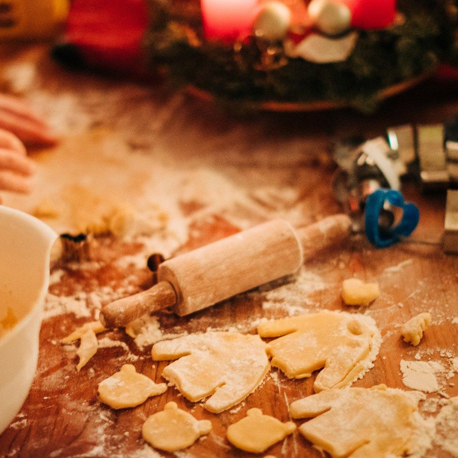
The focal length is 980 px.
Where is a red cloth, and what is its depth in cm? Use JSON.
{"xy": [110, 23], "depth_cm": 117.4}
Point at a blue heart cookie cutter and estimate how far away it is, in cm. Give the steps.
Pixel: (376, 211)
Opposite edges: (383, 247), (394, 189)
Apparent size = sqrt((394 - 383)**2 + (247 - 189)**2) = 59 px
Actual size ~ 5.1 cm
Distance = focal length * actual size / apparent size = 980 * 5.1 / 59 = 84.7 cm
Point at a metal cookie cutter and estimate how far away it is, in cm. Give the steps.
Pixel: (432, 157)
Opposite edges: (429, 124), (435, 188)
Apparent size = sqrt((435 - 429)**2 + (188 - 124)**2) = 64 px
Actual size ~ 6.0 cm
Distance = focal length * actual size / apparent size = 980 * 6.0 / 64 = 91.9 cm
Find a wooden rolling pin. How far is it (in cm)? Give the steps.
Pixel: (230, 269)
Opposite edges: (100, 318), (350, 221)
Apparent size = sqrt((350 - 100)**2 + (318 - 221)**2) = 268 px
Actual size ~ 22.0 cm
Distance = focal length * actual size / apparent size = 980 * 22.0 / 268 = 80.4 cm
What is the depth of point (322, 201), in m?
0.93
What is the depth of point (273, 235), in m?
0.82
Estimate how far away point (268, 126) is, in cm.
105.7
